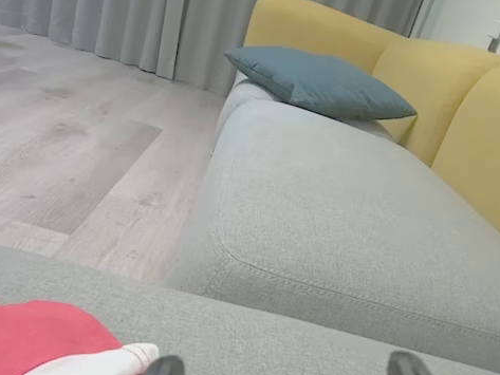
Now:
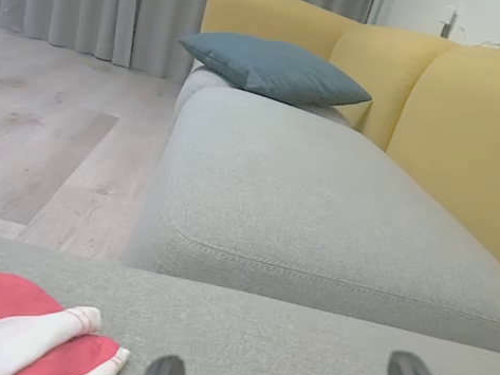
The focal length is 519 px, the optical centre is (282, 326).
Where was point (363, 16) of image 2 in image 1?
[407, 30]
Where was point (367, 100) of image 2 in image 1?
[412, 115]
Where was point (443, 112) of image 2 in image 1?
[493, 129]
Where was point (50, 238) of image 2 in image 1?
[93, 248]
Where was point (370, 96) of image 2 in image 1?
[415, 111]
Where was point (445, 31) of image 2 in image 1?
[493, 45]
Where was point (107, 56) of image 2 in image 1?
[151, 68]
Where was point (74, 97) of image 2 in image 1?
[119, 108]
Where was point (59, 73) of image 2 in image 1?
[105, 84]
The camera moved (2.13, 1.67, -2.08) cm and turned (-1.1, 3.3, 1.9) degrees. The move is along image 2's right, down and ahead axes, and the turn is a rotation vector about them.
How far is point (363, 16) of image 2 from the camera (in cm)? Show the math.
Same point in image 1: (407, 30)
Lens distortion: too large to triangulate
Depth ≈ 328.6 cm
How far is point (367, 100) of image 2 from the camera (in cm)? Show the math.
Same point in image 1: (412, 115)
Lens distortion: small
Corrected for the turn = (412, 115) rotated by (1.1, -3.3, -1.9) degrees = (374, 102)
Disparity in x = 374 − 367 = 7 px, too small to triangulate
Depth ≈ 171.2 cm
